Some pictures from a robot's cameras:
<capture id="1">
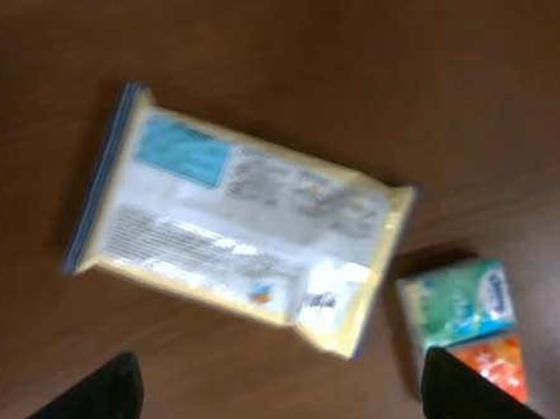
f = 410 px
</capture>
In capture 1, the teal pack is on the right.
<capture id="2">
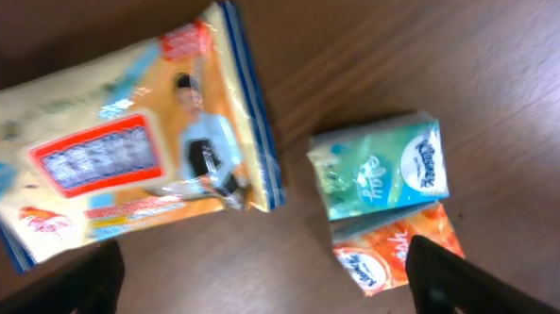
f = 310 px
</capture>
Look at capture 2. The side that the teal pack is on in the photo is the right.
